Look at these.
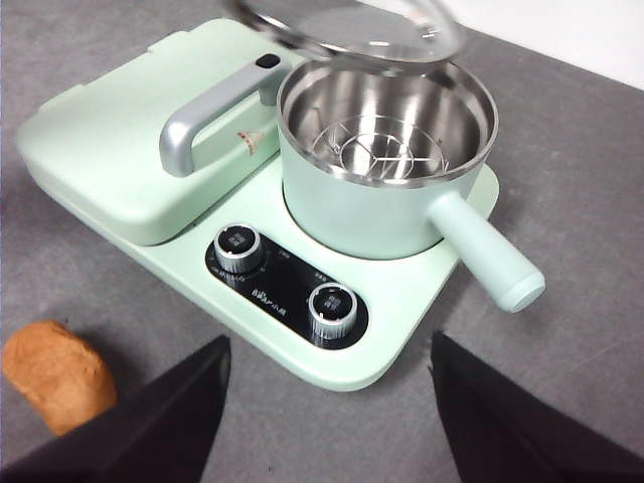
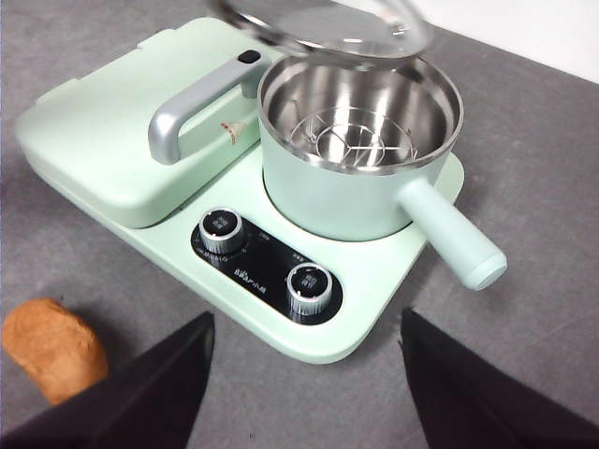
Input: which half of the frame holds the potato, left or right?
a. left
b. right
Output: a
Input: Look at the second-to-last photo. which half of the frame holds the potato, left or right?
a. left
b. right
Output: a
